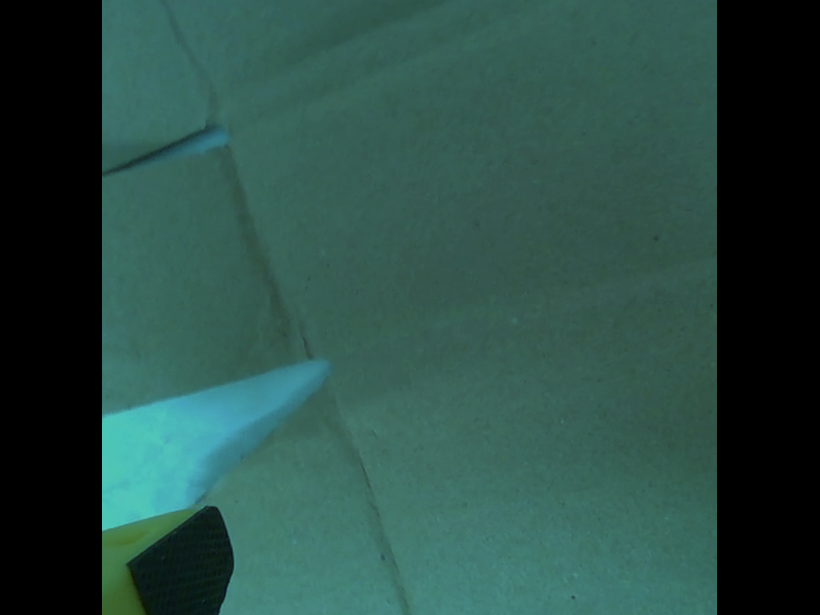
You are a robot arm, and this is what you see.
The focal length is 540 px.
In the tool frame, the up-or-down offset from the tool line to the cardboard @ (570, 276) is 4.0 cm up.
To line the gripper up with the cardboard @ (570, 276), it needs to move 1.4 cm to the right.
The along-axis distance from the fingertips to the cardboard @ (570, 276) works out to 2.1 cm.
